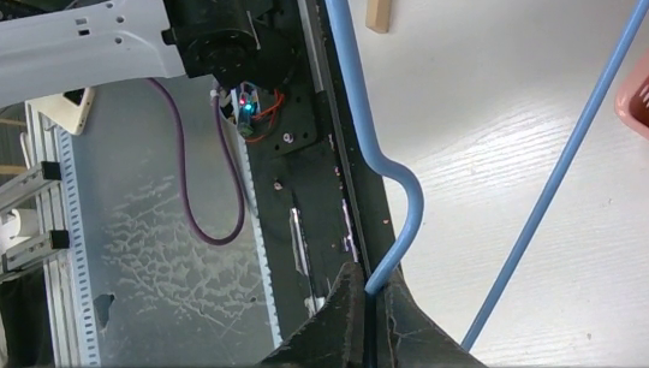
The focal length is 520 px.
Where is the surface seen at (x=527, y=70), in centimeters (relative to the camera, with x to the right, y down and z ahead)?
(16.9, -9.4, 42.1)

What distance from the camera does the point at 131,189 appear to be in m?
0.734

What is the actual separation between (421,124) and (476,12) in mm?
108

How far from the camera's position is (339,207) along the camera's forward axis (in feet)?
1.720

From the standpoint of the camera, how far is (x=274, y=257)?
57.1 cm

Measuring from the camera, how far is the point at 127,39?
444 millimetres

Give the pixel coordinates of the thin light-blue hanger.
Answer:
[415, 206]

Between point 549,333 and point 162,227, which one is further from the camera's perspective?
point 162,227

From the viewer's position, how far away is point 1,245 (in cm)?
92.9

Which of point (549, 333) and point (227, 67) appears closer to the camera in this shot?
point (549, 333)

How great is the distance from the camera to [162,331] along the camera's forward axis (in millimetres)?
678

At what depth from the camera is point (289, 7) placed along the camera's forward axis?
1.876 feet

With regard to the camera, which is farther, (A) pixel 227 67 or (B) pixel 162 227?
(B) pixel 162 227

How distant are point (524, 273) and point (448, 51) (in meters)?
0.208

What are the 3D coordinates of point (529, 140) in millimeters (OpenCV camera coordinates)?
(170, -36, 417)

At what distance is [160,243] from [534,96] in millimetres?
494

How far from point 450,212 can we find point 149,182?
1.397 ft

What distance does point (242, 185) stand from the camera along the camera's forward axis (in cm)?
60.7
